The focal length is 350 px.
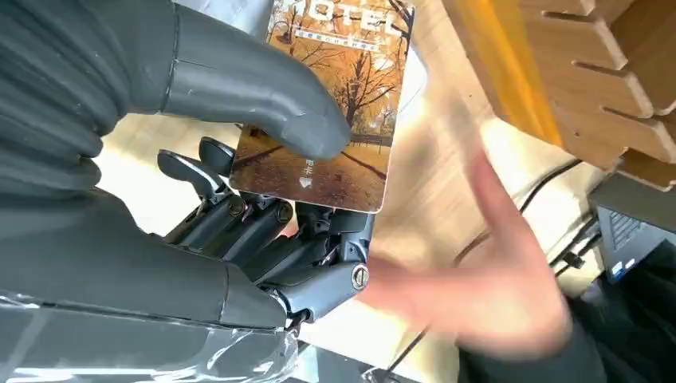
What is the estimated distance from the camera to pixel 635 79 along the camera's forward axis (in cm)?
13.2

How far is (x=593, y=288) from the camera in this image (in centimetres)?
54.4

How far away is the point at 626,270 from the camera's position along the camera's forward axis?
51.8cm

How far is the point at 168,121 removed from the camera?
181 millimetres

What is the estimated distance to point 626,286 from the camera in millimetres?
562

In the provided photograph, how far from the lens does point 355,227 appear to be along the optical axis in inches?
5.22

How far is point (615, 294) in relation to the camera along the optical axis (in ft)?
1.842

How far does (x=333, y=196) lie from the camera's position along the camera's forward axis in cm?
12.3
